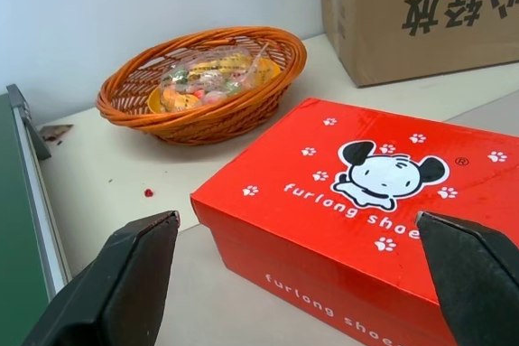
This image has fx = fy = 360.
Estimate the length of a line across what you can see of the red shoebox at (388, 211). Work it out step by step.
Physical size ≈ 16.5 cm
Opposite edges: (328, 323), (438, 122)
Apparent size = √((438 − 328)² + (323 − 122)²) = 229 px
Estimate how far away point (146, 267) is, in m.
0.077
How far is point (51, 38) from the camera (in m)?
0.519
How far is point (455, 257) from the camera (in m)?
0.084
